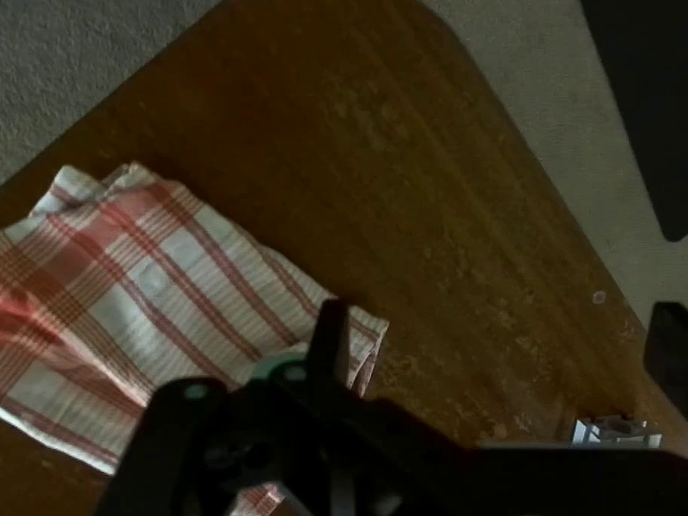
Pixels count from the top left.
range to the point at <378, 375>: 51.2 cm
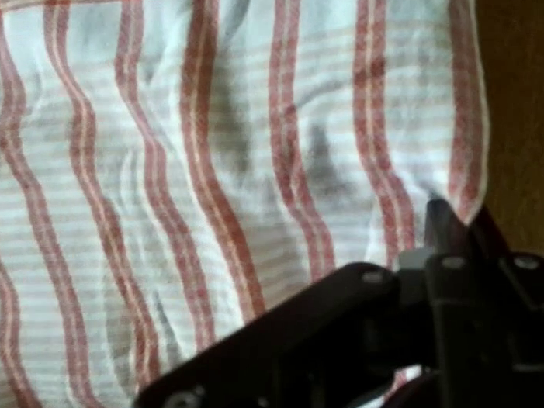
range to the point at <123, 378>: 24.2 cm
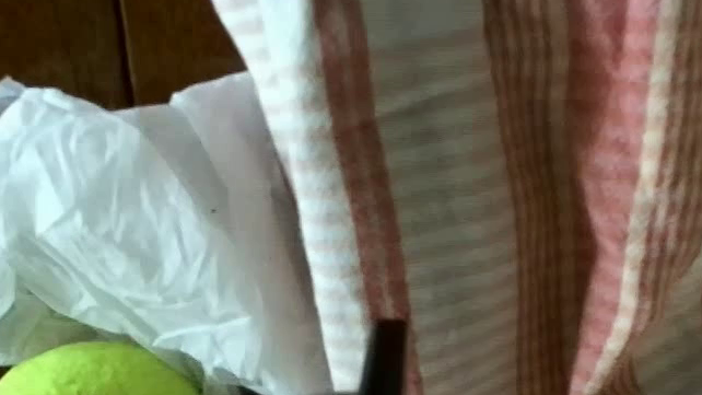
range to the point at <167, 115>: 19.7 cm
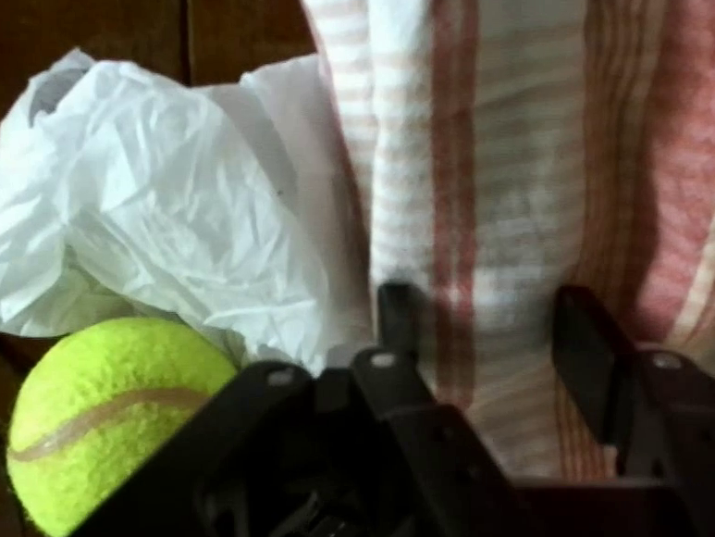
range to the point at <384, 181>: 14.7 cm
